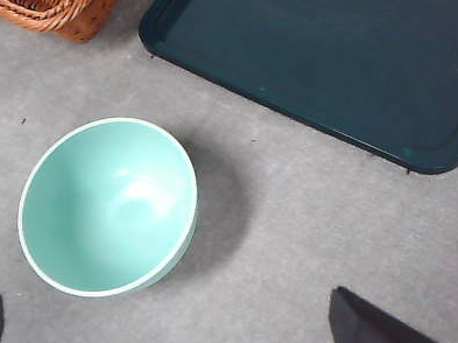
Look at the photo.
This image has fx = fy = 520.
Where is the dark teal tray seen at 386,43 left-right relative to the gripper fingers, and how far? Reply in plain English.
The side offset from the fingertips to the dark teal tray seen at 386,43 works out to 0.156 m right.

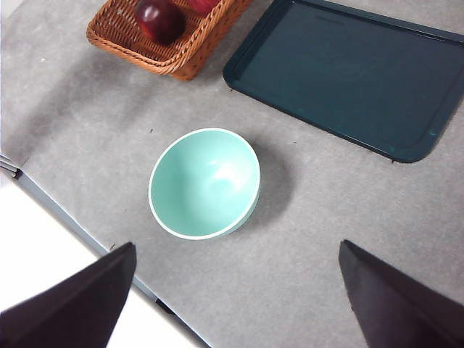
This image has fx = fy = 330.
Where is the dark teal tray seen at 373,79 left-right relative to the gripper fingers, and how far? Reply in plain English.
The side offset from the fingertips to the dark teal tray seen at 373,79 works out to 0.153 m right.

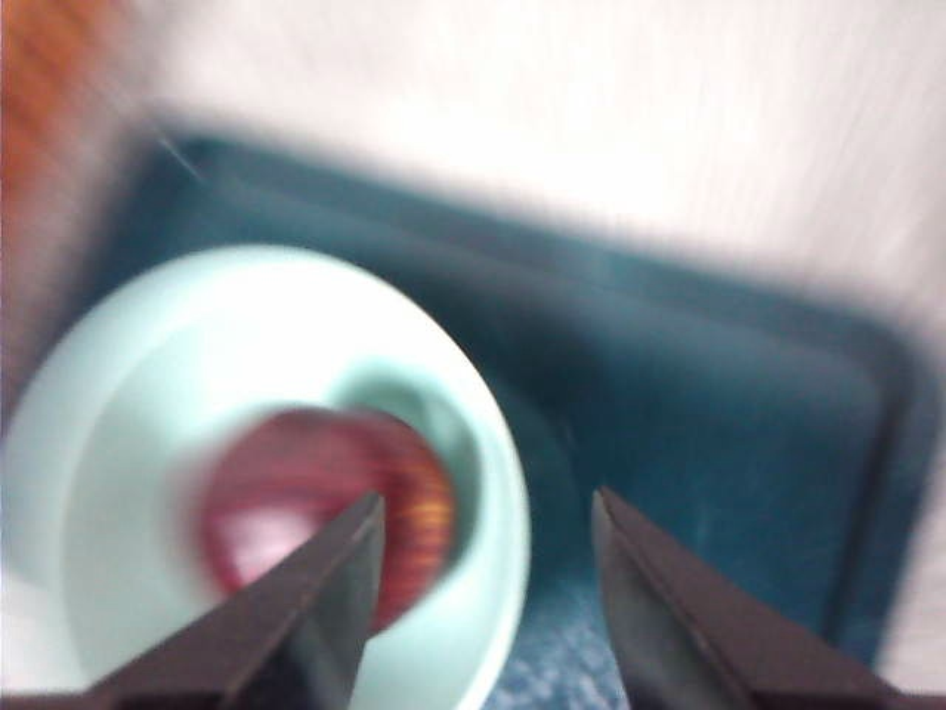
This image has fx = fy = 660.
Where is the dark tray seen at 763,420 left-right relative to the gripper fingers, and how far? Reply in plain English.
The side offset from the fingertips to the dark tray seen at 763,420 works out to 0.074 m right.

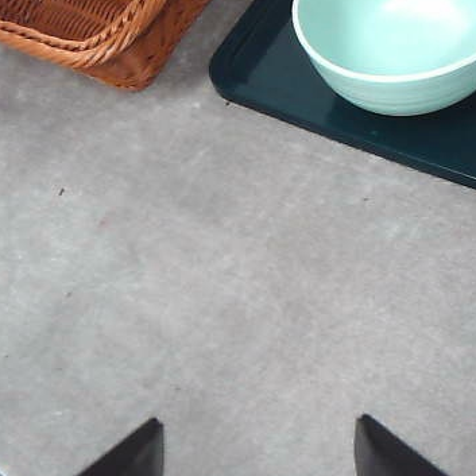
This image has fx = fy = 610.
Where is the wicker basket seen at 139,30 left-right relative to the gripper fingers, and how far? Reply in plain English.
The side offset from the fingertips to the wicker basket seen at 139,30 works out to 0.068 m left.

